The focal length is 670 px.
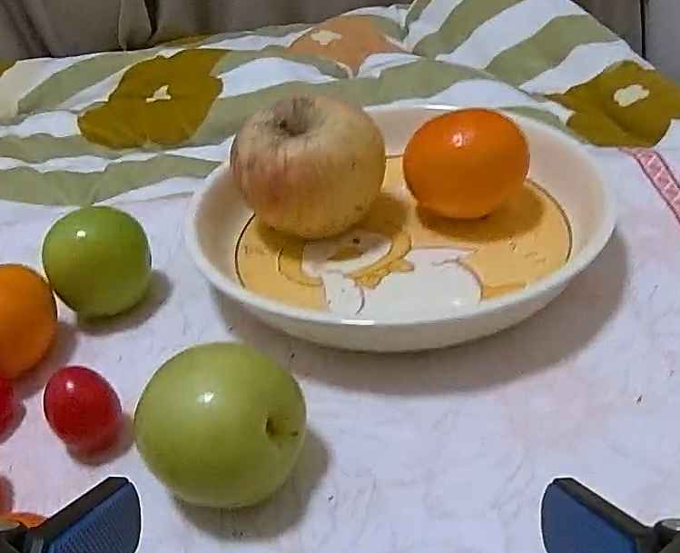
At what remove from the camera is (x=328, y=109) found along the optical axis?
1.015ft

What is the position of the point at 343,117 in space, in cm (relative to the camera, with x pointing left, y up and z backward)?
(-0.2, 7.3, -30.5)

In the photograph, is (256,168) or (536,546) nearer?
(536,546)

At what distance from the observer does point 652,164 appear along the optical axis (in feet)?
1.197

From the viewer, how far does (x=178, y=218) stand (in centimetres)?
38.0

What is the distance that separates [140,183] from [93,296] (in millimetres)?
571

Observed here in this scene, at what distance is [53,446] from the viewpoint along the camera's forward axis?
0.248 metres

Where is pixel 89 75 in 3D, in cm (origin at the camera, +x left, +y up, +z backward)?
(45.2, 37.0, -113.9)

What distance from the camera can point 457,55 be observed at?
42.00 inches

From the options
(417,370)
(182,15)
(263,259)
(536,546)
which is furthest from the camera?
(182,15)

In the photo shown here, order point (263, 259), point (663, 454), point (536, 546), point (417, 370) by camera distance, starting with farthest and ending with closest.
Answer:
point (263, 259) → point (417, 370) → point (663, 454) → point (536, 546)

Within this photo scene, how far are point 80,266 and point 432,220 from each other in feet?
0.558

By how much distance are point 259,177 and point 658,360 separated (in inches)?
7.37

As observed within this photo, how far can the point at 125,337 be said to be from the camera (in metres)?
0.299

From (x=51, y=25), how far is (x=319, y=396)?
4.223 feet

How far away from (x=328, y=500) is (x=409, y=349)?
0.066 m

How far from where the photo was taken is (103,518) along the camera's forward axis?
0.359 feet

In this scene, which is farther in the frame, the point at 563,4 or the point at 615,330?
the point at 563,4

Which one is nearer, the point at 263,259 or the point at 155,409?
the point at 155,409

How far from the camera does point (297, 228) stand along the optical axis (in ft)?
1.026

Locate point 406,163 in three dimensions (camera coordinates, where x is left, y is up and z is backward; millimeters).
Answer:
(-32, 54, -323)

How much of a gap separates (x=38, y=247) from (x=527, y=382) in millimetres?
290

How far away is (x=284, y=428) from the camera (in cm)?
20.5
